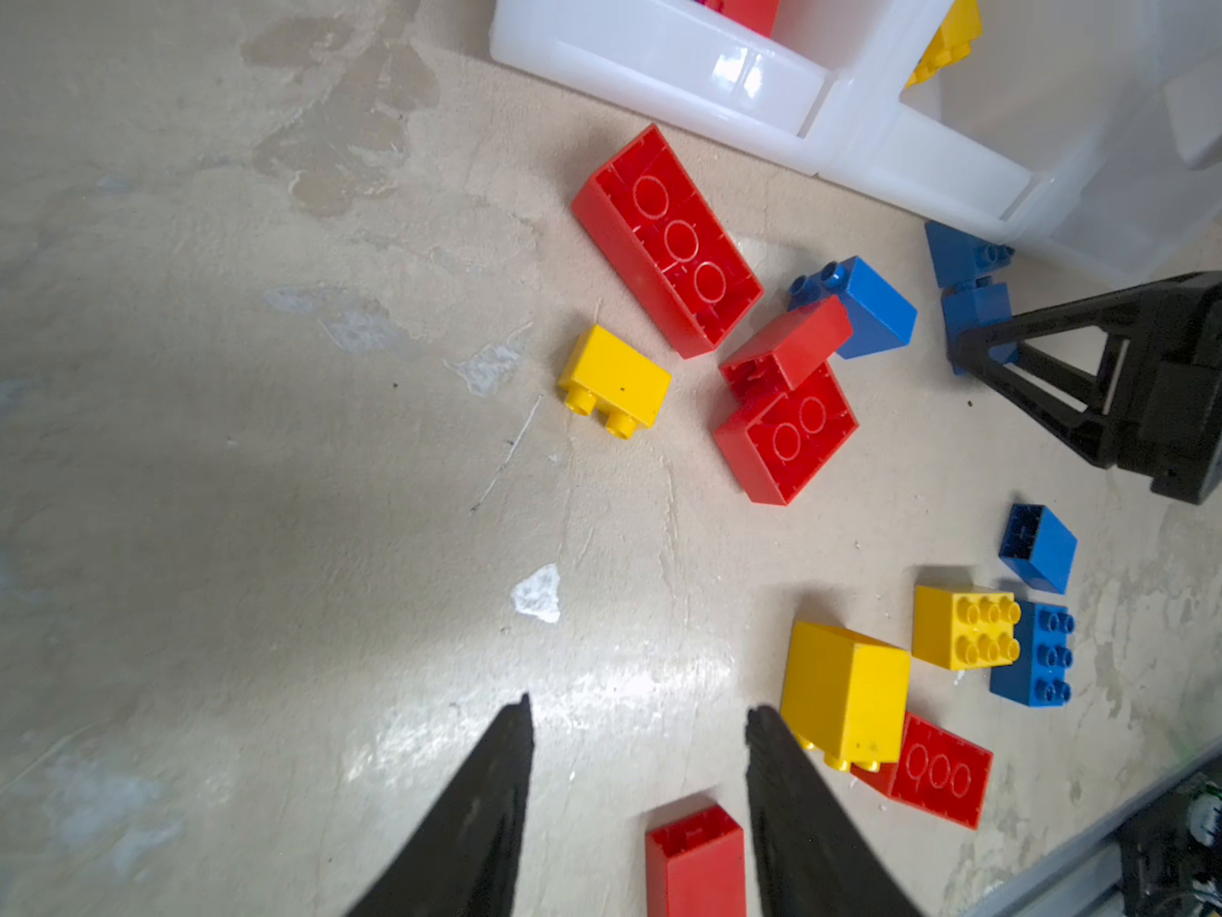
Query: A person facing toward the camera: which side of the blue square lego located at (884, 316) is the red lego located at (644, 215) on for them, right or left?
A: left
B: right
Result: B
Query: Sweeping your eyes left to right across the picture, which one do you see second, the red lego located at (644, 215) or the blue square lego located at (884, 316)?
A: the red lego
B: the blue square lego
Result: B
